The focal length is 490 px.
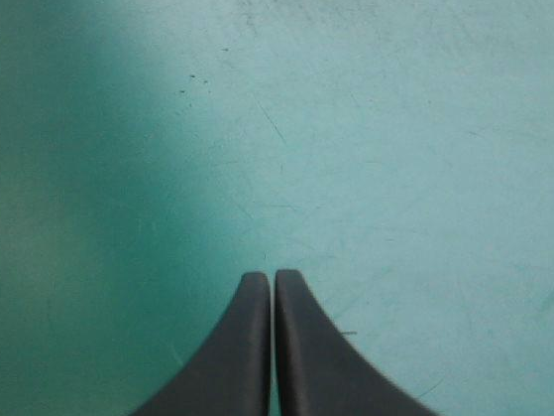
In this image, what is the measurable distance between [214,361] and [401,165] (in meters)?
0.225

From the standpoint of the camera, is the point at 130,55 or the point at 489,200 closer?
the point at 489,200

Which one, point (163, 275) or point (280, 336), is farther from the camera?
point (163, 275)

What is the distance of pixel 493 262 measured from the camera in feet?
0.847

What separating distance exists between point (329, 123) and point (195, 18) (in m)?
0.130

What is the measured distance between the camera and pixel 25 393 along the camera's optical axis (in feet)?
0.846

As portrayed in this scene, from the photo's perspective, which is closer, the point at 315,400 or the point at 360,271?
the point at 315,400

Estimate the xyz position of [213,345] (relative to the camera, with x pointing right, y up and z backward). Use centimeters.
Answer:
(-1.1, -2.3, -8.5)

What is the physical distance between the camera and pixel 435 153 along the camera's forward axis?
284mm

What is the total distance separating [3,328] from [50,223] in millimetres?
61

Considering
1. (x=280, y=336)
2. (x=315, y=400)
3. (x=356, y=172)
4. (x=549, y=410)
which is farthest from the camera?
(x=356, y=172)

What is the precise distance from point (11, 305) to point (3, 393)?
4.6 centimetres

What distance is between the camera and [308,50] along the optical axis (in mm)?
322

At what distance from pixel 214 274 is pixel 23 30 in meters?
0.243

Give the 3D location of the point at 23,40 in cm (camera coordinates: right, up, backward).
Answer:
(-18.6, 12.3, -35.2)

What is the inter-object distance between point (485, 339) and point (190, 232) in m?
0.162

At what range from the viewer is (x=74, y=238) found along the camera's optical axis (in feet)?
0.944

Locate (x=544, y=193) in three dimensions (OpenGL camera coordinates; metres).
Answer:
(0.143, 0.008, -0.269)

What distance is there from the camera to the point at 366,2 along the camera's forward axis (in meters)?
0.332

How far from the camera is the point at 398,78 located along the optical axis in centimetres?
30.6

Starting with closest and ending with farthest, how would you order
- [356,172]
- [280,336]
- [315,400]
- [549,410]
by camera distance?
[315,400], [280,336], [549,410], [356,172]

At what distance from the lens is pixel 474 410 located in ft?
0.769

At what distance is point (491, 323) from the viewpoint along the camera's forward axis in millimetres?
248
